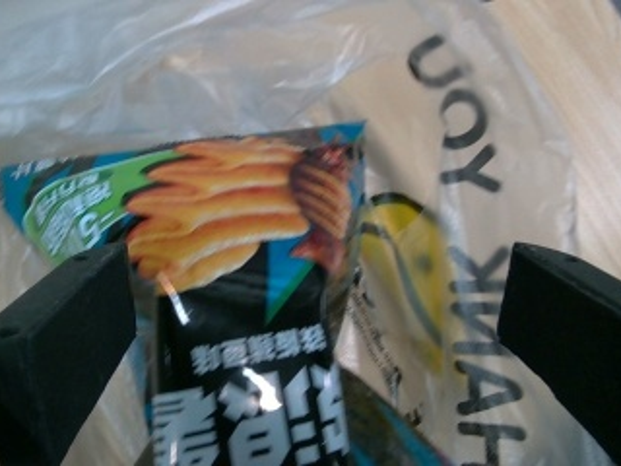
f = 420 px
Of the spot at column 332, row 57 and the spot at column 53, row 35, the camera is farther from the spot at column 332, row 57.
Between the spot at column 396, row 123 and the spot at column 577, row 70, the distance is sixteen centimetres.
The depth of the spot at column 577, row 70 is thirty centimetres.
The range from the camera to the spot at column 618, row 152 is thirty centimetres.
